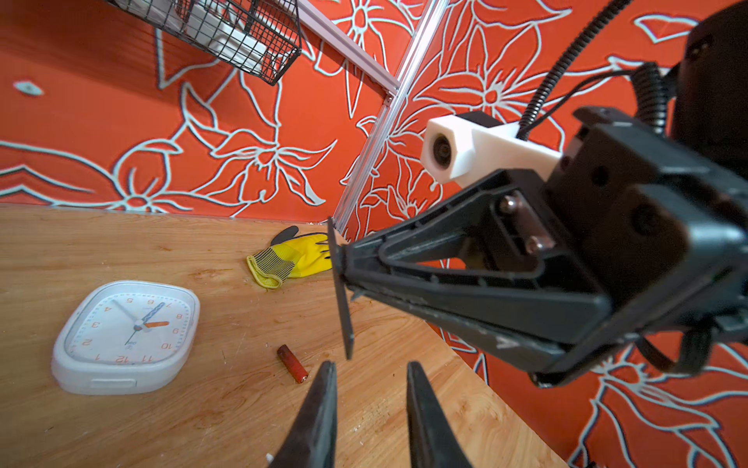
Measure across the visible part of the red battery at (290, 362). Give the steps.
Physical size: about 4.8 cm
Edges: (280, 347), (304, 380)
Size in the image = sqrt((304 - 280)^2 + (380 - 347)^2) = 41 px
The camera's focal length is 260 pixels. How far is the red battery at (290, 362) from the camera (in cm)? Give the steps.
Depth = focal length * physical size / size in the image = 260 * 4.8 / 41 = 30.4 cm
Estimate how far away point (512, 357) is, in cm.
10.4
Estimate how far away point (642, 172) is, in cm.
7.7
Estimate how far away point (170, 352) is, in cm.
24.1
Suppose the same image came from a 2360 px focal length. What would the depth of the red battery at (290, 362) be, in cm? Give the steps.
Depth = focal length * physical size / size in the image = 2360 * 4.8 / 41 = 276.3 cm
